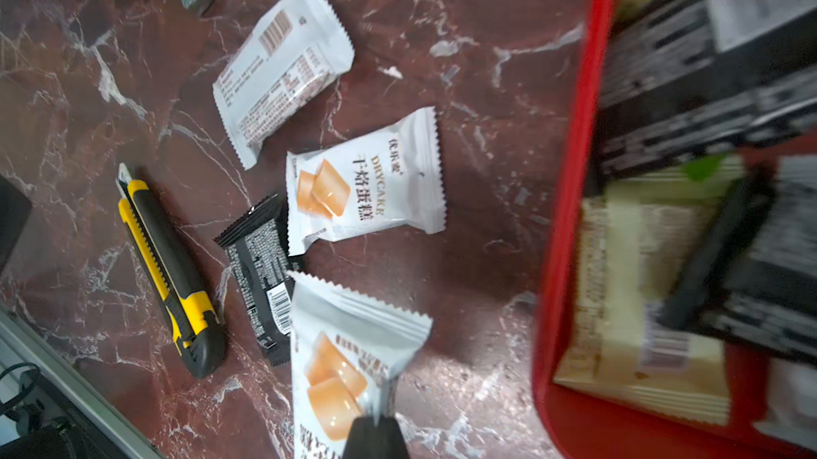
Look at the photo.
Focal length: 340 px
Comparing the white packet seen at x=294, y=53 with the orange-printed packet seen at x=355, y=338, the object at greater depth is the white packet.
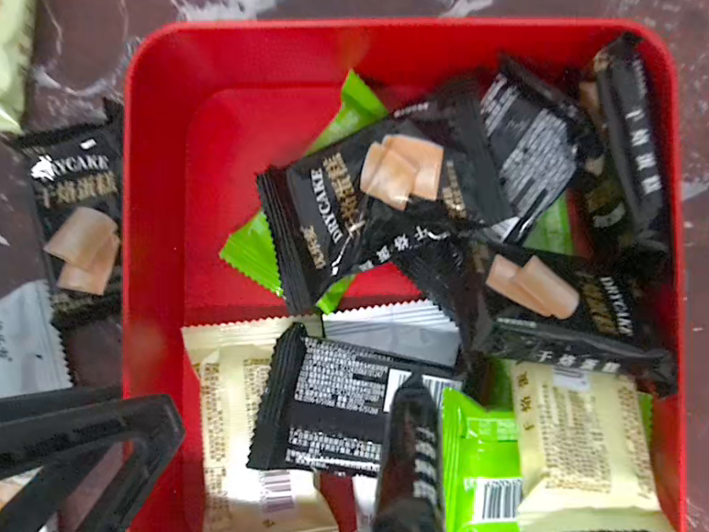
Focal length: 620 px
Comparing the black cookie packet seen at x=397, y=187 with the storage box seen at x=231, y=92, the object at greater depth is the storage box.
